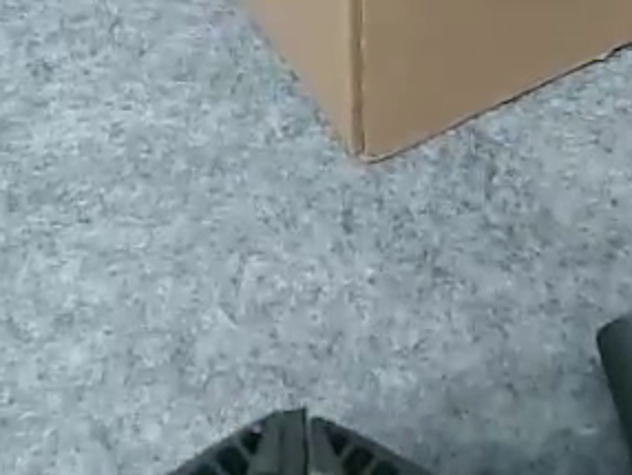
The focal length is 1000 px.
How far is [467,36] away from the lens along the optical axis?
20.8 centimetres

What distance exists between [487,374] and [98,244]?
0.290 feet

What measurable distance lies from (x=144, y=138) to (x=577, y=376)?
0.368 feet

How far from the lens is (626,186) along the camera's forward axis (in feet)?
0.727

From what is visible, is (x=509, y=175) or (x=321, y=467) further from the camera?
(x=509, y=175)

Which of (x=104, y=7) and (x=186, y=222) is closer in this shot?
(x=186, y=222)

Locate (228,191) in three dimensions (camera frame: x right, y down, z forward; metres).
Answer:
(-0.020, -0.010, 0.226)

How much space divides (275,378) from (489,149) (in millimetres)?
74

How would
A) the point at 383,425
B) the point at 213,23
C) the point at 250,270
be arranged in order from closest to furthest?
1. the point at 383,425
2. the point at 250,270
3. the point at 213,23

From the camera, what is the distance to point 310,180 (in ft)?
0.744

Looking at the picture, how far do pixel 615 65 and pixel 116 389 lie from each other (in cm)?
14.0

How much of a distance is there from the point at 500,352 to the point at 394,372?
22mm

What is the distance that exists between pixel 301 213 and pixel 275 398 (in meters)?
0.045

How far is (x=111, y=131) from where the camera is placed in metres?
0.237

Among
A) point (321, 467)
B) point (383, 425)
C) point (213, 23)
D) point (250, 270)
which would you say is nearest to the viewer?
point (321, 467)

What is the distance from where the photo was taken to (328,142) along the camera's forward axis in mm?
233

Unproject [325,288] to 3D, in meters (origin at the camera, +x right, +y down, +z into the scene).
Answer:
(0.002, 0.011, 0.211)

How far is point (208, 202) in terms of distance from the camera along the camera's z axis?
0.225 m

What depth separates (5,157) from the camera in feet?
0.767

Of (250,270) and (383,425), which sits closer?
(383,425)

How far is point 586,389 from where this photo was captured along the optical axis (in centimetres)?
19.6

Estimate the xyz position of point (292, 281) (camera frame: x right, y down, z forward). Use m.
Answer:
(-0.005, 0.009, 0.212)

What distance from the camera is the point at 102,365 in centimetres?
20.4
